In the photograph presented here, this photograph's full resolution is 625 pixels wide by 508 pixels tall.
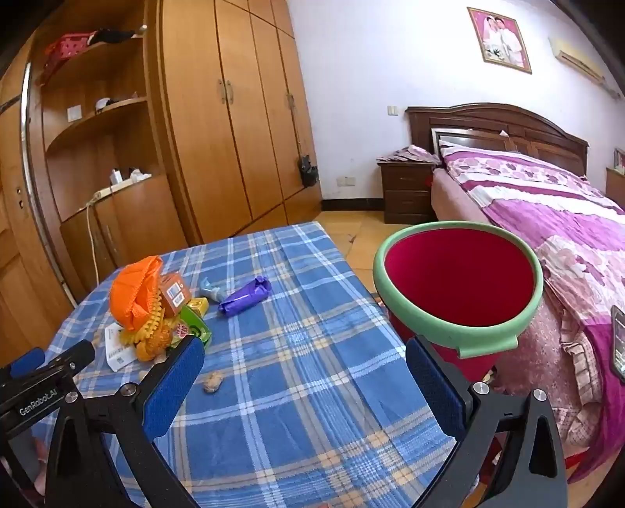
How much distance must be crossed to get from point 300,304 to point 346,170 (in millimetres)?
2114

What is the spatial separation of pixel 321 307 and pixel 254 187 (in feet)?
3.94

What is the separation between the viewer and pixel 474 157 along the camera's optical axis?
52.57 inches

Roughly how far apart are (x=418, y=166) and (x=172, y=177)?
163.1 cm

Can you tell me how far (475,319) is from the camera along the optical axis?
378 millimetres

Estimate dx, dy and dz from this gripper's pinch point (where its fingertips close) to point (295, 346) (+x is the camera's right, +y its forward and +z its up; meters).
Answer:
(-0.013, 0.107, -0.044)

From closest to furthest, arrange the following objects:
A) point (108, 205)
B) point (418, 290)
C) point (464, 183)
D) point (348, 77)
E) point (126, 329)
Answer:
point (126, 329), point (418, 290), point (108, 205), point (464, 183), point (348, 77)

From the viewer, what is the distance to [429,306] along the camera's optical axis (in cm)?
42.8

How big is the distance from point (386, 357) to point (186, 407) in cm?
19.3

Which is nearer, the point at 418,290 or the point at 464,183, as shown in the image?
the point at 418,290

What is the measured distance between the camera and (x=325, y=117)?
75.63 inches

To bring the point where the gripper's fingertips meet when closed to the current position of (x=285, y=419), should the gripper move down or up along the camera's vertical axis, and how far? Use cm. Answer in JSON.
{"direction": "down", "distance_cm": 8.5}

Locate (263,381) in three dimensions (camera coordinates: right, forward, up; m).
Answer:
(-0.040, 0.202, -0.105)

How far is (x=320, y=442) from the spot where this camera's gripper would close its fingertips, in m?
0.09

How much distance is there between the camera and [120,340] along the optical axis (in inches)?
9.29

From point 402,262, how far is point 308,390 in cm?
26.1

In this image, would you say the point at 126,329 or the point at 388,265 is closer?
the point at 126,329

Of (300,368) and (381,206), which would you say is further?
(381,206)

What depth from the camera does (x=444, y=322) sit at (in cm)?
20.7

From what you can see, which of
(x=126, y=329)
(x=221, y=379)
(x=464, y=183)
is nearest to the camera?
(x=221, y=379)

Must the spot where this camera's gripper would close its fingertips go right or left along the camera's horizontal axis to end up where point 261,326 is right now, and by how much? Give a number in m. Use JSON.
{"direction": "left", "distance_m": 0.054}

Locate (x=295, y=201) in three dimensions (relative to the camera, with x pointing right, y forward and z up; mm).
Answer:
(-90, 1823, 509)

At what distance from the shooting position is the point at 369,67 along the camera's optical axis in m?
1.52

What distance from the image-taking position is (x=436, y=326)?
0.21 metres

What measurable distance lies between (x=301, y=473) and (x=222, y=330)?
190 mm

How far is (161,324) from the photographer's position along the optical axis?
0.806 feet

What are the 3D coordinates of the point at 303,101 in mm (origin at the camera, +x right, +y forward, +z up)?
(-34, 1790, 1484)
